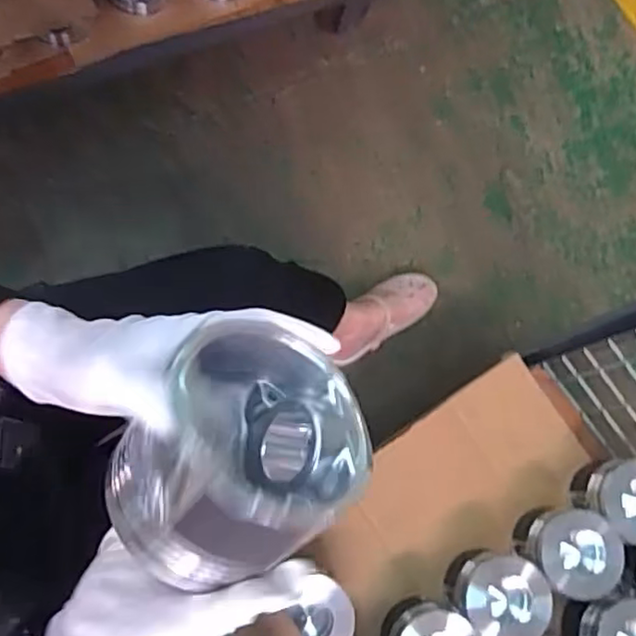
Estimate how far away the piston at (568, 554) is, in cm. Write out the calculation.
Endpoints: (515, 548), (624, 548)
True size ≈ 15.1 cm
Size in the image = 624 - 515 = 109 px
Focal length ≈ 630 px
Depth = focal length · true size / size in the image = 630 · 15.1 / 109 = 87.3 cm
